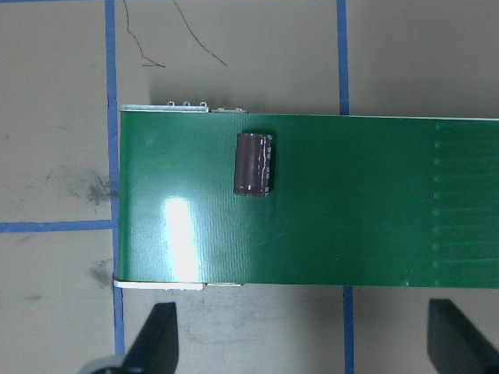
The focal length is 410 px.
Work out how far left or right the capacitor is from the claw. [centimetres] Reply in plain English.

Should be 2.4 cm to the left.

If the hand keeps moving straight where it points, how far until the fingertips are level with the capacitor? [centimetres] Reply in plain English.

Close to 19.6 cm.

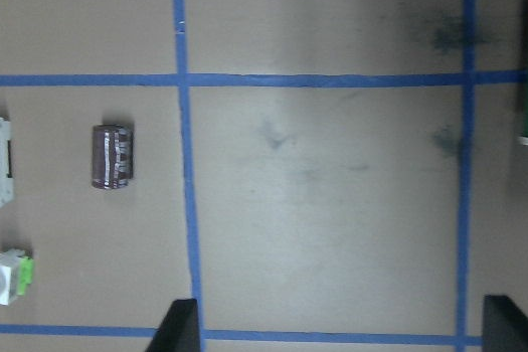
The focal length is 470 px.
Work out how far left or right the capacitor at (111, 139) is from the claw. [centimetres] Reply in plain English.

Should be 17.2 cm to the left.

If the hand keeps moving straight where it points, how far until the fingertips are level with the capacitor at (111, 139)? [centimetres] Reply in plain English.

Close to 23.6 cm.

